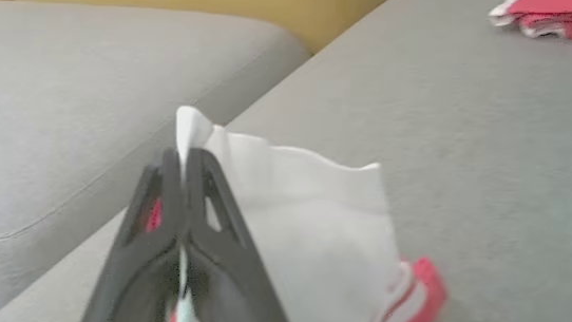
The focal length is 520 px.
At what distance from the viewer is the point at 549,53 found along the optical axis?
48.5 centimetres

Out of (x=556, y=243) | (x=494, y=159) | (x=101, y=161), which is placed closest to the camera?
(x=556, y=243)

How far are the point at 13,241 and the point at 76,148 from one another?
126mm

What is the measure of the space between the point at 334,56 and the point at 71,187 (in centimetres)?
32.2

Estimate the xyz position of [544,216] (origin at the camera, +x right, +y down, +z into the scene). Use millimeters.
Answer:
(147, 32, 335)

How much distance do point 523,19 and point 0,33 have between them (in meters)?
0.90

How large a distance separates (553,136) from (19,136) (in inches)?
21.04

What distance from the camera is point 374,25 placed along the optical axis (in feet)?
2.09

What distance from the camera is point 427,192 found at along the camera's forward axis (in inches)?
14.29

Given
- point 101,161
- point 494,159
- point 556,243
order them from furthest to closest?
1. point 101,161
2. point 494,159
3. point 556,243

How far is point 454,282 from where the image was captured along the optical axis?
305mm

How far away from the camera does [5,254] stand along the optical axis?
0.48 m

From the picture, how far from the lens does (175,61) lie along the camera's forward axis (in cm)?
68.3

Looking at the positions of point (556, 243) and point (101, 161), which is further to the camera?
point (101, 161)

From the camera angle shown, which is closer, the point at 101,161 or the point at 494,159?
the point at 494,159

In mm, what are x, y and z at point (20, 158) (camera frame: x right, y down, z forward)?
(-301, -1, 545)

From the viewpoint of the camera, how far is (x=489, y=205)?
13.68 inches

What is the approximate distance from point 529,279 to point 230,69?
461 mm

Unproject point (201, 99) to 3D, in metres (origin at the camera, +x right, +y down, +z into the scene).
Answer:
(-0.104, -0.076, 0.627)

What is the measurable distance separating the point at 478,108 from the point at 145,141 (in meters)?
0.34

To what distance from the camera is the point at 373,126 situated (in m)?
0.44

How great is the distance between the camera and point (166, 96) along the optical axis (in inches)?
24.58

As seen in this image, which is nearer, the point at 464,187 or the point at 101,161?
the point at 464,187
